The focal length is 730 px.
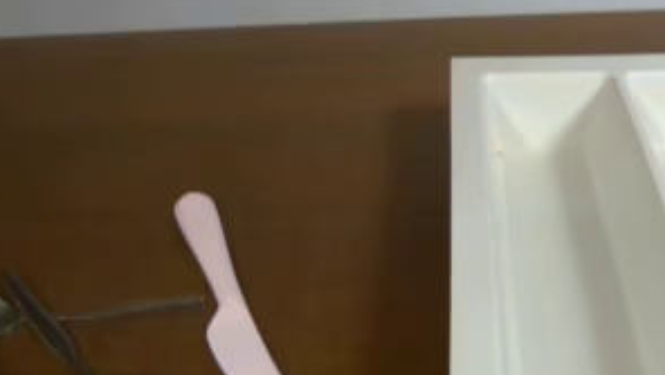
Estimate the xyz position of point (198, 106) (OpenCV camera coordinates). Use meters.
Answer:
(-0.091, -0.055, 0.514)

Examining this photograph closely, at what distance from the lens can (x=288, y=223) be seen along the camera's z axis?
1.292 ft

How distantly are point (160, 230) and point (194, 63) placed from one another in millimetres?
209

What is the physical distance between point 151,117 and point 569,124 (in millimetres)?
276

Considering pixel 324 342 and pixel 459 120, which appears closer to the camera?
pixel 324 342

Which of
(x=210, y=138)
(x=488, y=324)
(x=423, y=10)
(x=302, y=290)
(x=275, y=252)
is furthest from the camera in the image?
(x=423, y=10)

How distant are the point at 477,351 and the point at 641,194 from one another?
5.42 inches

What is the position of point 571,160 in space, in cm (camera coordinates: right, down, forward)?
(13.8, -1.6, 41.3)

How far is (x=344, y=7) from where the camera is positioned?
0.61 meters

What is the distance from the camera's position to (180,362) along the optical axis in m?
0.32

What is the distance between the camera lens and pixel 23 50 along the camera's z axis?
628mm

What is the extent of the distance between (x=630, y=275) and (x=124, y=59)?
0.43 meters

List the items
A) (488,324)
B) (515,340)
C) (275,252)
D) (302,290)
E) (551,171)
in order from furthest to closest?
1. (551,171)
2. (275,252)
3. (302,290)
4. (515,340)
5. (488,324)

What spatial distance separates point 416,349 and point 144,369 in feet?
0.39

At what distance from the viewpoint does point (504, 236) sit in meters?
0.37

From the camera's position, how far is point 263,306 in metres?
0.34

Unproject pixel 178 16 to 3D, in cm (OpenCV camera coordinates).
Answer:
(-12.8, -14.4, 63.2)

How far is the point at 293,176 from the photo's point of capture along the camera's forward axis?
1.419ft

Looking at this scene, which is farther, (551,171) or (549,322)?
(551,171)

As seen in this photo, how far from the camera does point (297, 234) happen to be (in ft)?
1.27

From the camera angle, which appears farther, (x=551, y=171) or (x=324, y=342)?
(x=551, y=171)

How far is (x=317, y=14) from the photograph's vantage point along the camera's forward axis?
0.62 metres

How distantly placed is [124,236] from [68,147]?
0.388 feet
